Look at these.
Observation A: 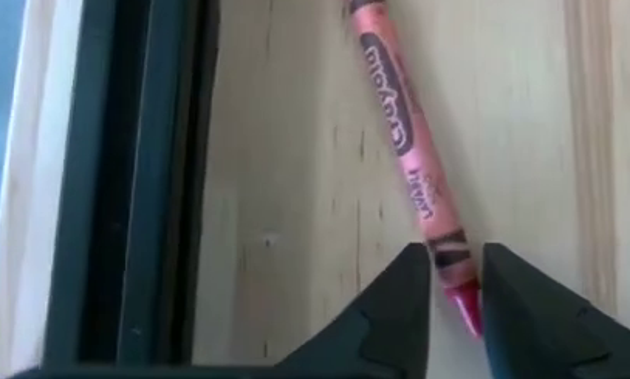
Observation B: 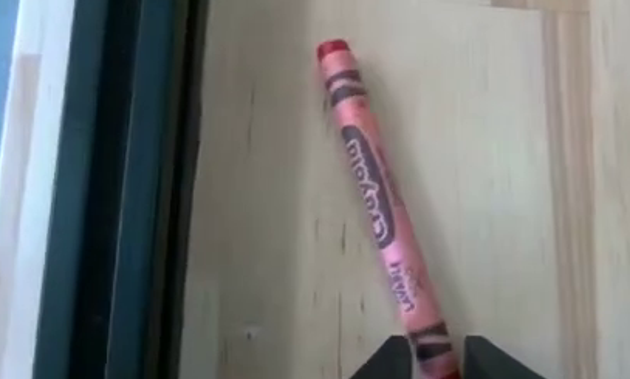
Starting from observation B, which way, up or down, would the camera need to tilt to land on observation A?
Down

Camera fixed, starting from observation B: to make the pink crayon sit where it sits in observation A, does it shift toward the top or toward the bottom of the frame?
Toward the top

